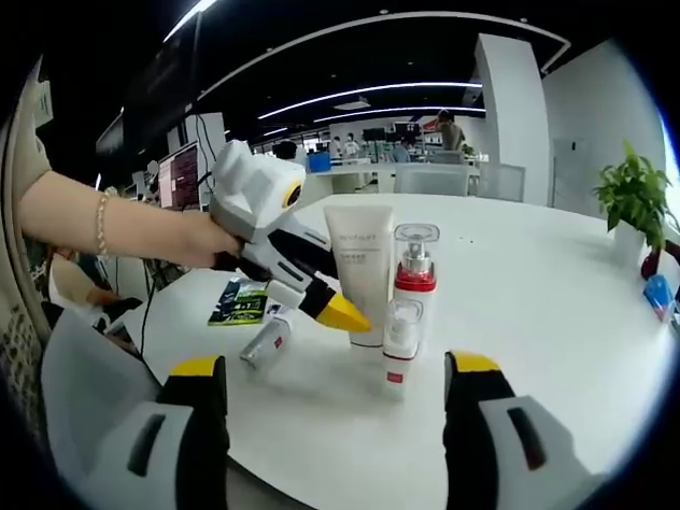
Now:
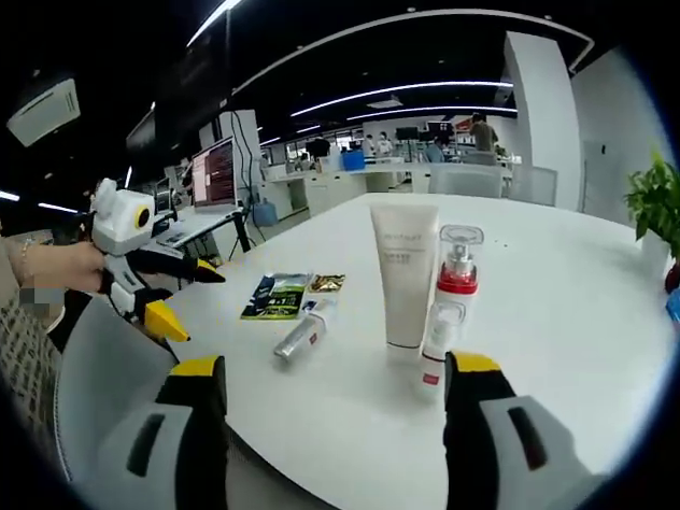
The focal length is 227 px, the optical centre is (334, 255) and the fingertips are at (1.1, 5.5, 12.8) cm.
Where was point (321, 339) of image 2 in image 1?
[286, 342]
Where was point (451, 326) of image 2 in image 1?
[409, 324]
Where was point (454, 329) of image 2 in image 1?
[413, 327]
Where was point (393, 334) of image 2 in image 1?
[355, 334]
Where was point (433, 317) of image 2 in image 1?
[390, 316]
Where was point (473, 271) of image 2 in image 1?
[431, 268]
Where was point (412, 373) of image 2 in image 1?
[377, 372]
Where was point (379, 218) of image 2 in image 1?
[333, 220]
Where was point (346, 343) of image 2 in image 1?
[311, 345]
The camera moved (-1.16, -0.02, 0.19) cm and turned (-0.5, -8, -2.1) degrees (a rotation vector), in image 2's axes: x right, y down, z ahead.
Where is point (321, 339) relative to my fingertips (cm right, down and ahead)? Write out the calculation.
In image 1: (286, 342)
Lens distortion: small
With the camera's turn undone = (286, 342) rotated by (0.5, 8, 2.1) degrees = (315, 337)
Disparity in x = 315 - 321 = -6 px, too small to triangulate
Depth by eye ≈ 30.8 cm
Right of the camera ≈ -2.0 cm
Down from the camera ≈ 12.0 cm
Offset = (right, down, depth) - fingertips = (-2.0, 12.0, 30.8) - (1.1, 5.5, 12.8) = (-3.1, 6.5, 18.0) cm
Would closing now pinch that exact spot? no
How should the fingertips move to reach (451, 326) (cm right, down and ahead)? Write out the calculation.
In image 1: (409, 324)
Lens distortion: too large to triangulate
Depth by eye ≈ 14.3 cm
Right of the camera ≈ 8.4 cm
Down from the camera ≈ 5.2 cm
Offset = (right, down, depth) - fingertips = (8.4, 5.2, 14.3) - (1.1, 5.5, 12.8) = (7.3, -0.3, 1.5) cm
Would closing now pinch that exact spot? no
